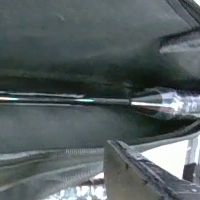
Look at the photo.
As far as I can tell, the point at [105, 75] is twenty-six centimetres from the camera.
As far as I can tell, the point at [199, 89] is thirty-three centimetres from the camera.
As far as I can tell, the point at [68, 34] is twenty-two centimetres from the camera.
As far as I can tell, the point at [150, 24] is twenty-five centimetres from the camera.
